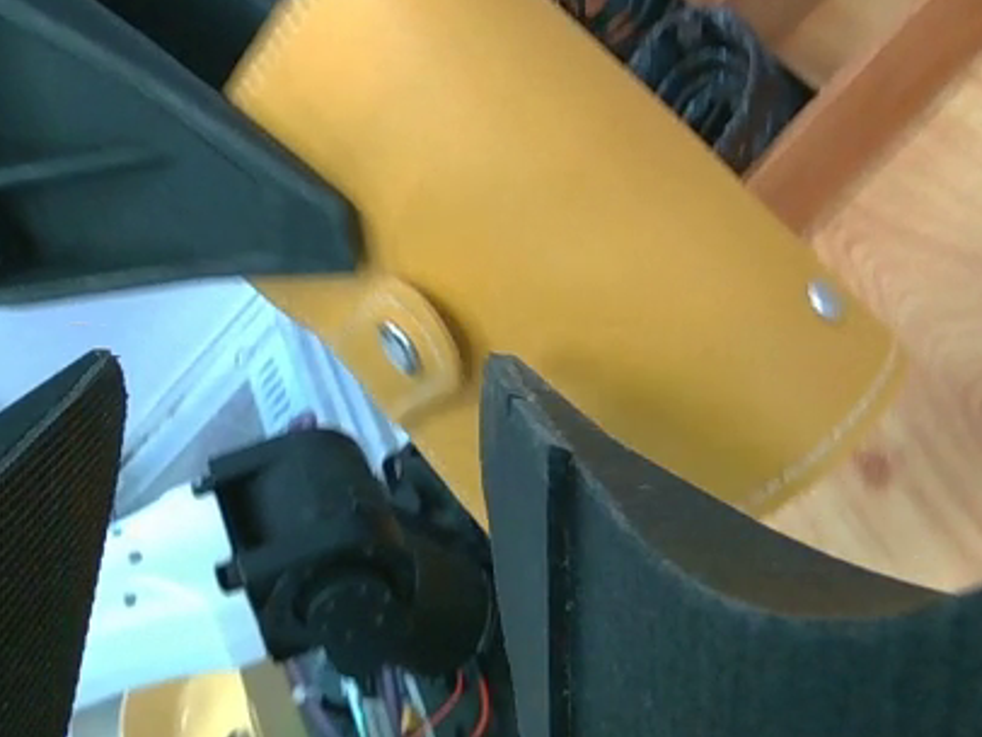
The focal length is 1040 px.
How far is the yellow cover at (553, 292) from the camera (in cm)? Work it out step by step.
True size ~ 10.2 cm
Opposite edges: (275, 15), (770, 509)
Apparent size = sqrt((770 - 275)**2 + (509 - 15)**2) = 699 px
Depth = focal length * true size / apparent size = 1040 * 10.2 / 699 = 15.2 cm
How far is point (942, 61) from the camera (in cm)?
42.7
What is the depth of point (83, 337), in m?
0.740
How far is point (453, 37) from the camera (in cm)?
15.1
